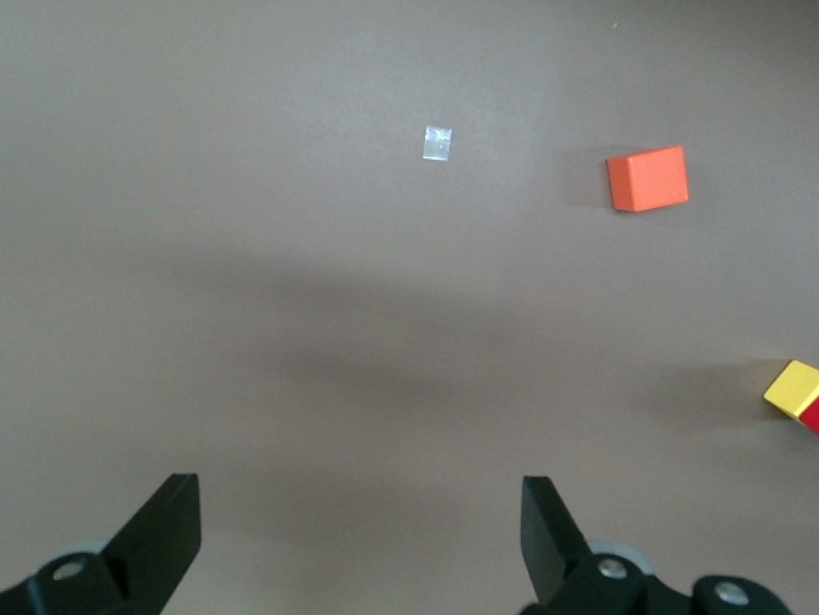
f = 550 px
The off-center distance of the orange cube at (648, 180) from the gripper centerline is 23.2 cm right.
Aligning the fingers with the orange cube at (648, 180), as seen in the wrist camera, takes a vertical move of 12.3 cm up.
